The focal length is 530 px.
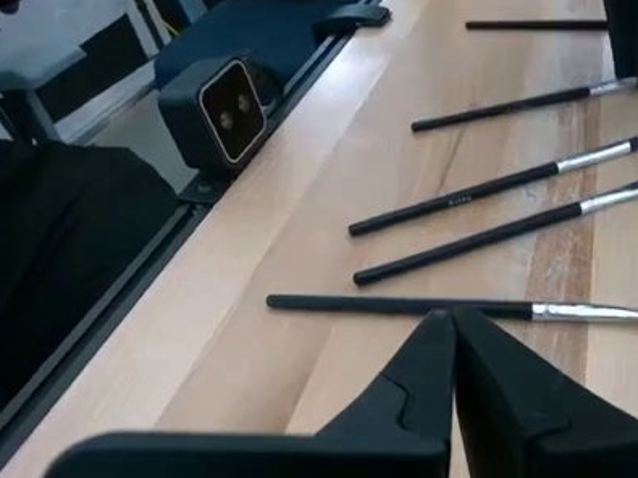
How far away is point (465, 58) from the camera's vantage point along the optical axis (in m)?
0.341

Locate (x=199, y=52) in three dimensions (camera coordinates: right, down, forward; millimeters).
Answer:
(-243, -388, 1139)

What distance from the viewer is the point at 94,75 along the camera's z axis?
2.153 m

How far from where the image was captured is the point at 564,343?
176mm

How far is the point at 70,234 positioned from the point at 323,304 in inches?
13.22

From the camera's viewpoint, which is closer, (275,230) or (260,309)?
(260,309)

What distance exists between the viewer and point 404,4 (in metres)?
0.431

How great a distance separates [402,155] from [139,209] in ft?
0.973

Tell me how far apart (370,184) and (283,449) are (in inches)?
9.23

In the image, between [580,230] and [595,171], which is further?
[595,171]

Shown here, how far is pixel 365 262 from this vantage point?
0.744ft

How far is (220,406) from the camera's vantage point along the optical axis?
0.192 metres

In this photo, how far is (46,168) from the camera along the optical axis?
0.516 metres

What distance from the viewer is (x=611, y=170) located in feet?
0.769

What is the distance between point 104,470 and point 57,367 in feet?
0.686

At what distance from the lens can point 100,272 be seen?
45.5 cm

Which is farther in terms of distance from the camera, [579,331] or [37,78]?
[37,78]

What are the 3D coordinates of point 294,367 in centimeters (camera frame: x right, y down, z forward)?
(-0.8, 4.7, 19.6)

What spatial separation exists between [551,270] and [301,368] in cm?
10.5

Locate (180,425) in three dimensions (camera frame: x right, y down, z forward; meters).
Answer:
(-0.047, 0.064, 0.190)

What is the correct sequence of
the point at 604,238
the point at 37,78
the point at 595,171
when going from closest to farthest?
the point at 604,238, the point at 595,171, the point at 37,78

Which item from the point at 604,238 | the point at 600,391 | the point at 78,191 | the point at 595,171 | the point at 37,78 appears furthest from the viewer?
the point at 37,78

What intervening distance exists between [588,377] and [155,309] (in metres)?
0.173
